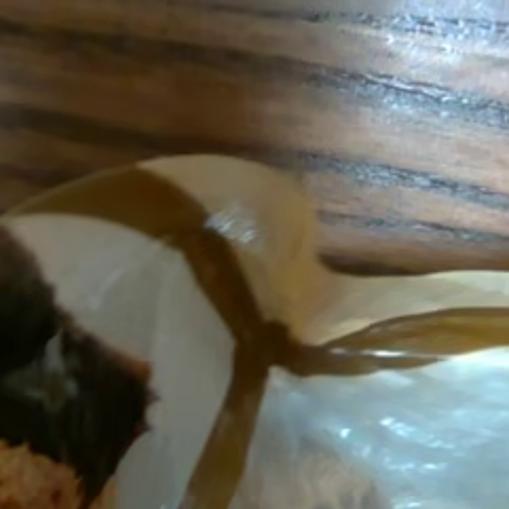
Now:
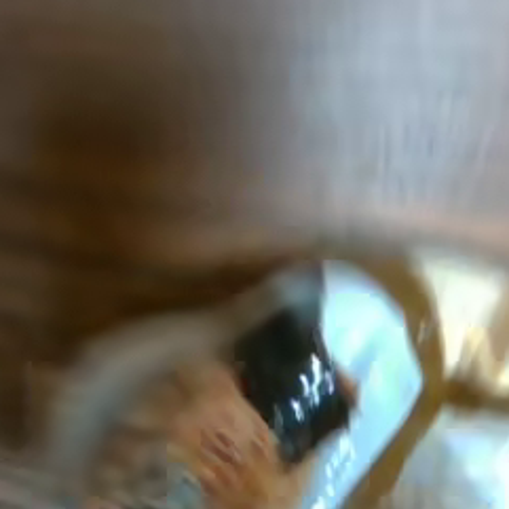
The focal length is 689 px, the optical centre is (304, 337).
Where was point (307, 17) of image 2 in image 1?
out of view
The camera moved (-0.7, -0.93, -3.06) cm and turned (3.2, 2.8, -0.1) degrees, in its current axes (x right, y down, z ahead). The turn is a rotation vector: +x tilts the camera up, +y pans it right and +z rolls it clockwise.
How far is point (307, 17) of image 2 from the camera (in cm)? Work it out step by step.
In image 1: out of view, so can't triangulate
Estimated depth ≈ 10.2 cm
